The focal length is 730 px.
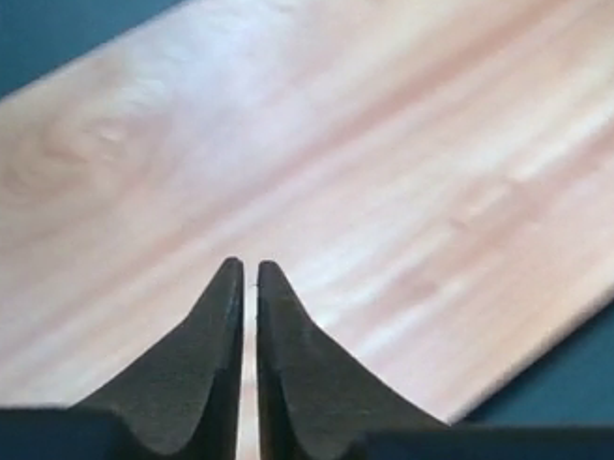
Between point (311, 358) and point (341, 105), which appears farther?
point (341, 105)

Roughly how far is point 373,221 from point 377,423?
0.536ft

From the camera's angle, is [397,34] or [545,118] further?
[545,118]

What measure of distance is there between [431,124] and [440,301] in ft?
0.213

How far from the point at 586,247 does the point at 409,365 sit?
0.277 ft

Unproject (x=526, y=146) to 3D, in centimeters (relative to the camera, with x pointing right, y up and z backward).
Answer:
(7.6, 2.9, -25.7)

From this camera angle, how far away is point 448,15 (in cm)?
22.5

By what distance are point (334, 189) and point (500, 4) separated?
8.0 centimetres

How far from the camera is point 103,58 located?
0.183 metres

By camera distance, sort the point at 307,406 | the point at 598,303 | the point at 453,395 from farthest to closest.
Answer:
the point at 598,303
the point at 453,395
the point at 307,406

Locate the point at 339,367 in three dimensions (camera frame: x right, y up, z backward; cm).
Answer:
(0.4, -1.7, -9.5)

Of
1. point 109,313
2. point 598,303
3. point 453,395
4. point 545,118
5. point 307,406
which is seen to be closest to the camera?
point 307,406

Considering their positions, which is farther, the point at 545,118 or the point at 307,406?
the point at 545,118

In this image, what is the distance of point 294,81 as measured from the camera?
0.686 feet

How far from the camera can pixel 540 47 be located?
0.804 ft

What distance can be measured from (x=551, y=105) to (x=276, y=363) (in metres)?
0.193

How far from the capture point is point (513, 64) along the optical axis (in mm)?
243

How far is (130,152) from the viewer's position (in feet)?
0.636

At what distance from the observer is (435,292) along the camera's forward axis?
0.851ft

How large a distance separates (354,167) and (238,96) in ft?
0.150

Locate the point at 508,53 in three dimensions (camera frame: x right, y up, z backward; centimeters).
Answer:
(6.6, 5.8, -24.0)

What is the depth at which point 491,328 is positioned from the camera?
27.7 cm

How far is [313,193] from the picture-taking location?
0.735 ft
